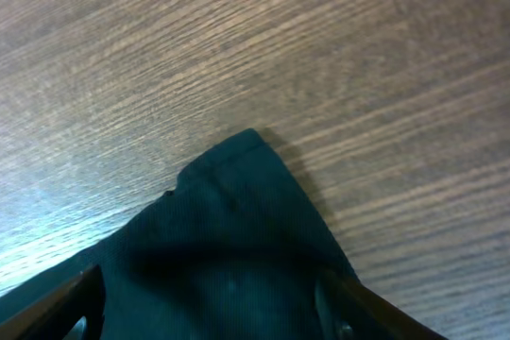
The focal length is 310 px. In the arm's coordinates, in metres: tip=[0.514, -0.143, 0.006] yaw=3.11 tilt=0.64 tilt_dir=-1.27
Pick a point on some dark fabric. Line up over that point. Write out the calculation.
Dark fabric: at (208, 260)
Going straight down, the gripper lands at: (228, 272)
Offset right in the image ~ -0.007 m
Offset up in the image ~ 0.004 m
Image right, in the arm's axes = (cos(yaw), sin(yaw)) = (cos(3.11), sin(3.11)) = (-1.000, 0.032)
Image up, in the arm's axes = (-sin(yaw), cos(yaw)) = (-0.032, -1.000)
Move = offset right * image right + offset up * image up = -0.007 * (-1.000, 0.032) + 0.004 * (-0.032, -1.000) = (0.007, -0.004) m
Goal = tip + move = (0.514, -0.143) + (0.007, -0.004) = (0.521, -0.147) m
Distance to move = sqrt(0.007**2 + (-0.004)**2) = 0.008 m
Lined up before moving (within 0.02 m)? 0.008 < 0.02, so yes
